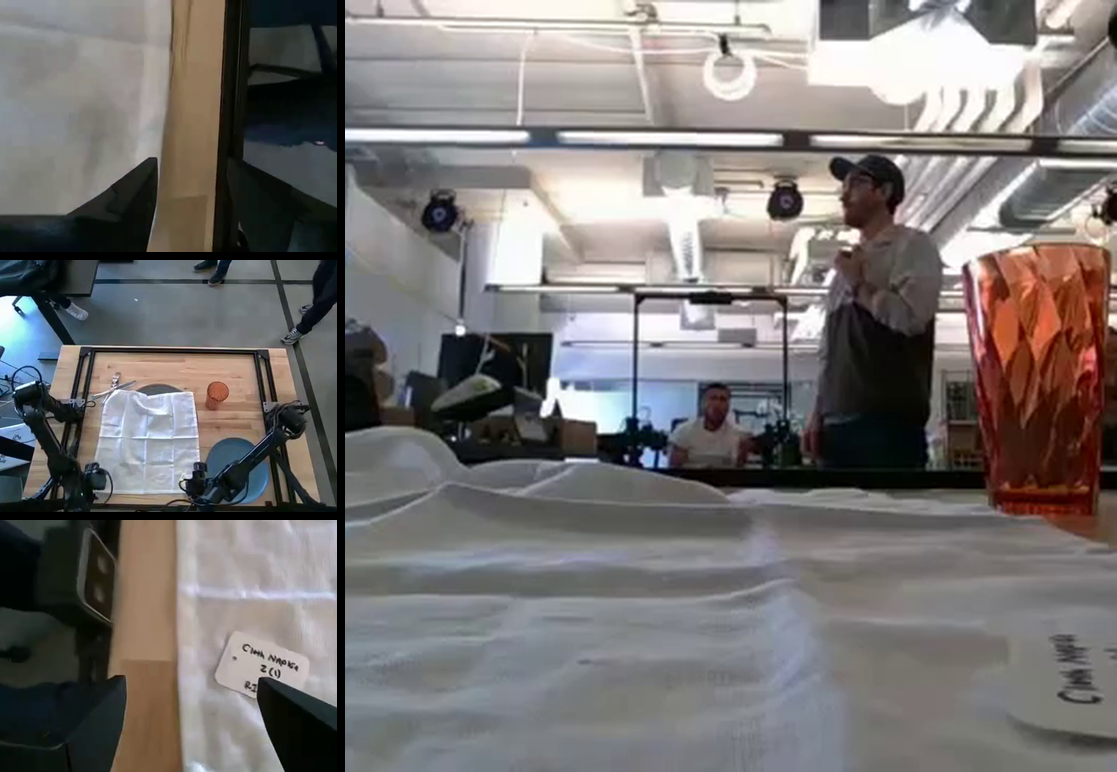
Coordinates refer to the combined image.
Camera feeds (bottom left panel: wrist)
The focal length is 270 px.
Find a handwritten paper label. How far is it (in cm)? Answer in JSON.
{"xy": [261, 669], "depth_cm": 16.4}
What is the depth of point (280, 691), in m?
0.088
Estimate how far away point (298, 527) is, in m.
0.181
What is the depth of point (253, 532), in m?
0.183
